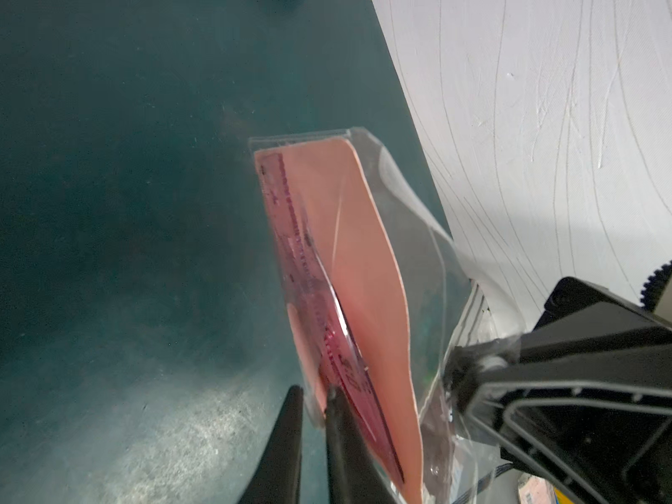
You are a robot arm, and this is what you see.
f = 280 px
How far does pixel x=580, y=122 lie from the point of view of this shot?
46.8 centimetres
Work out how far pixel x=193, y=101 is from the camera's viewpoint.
21.2 centimetres
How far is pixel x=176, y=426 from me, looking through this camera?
16.9 centimetres
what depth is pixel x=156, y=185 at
18.2 centimetres
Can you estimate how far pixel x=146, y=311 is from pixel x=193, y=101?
15.1 centimetres
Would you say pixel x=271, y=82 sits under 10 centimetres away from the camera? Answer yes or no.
No
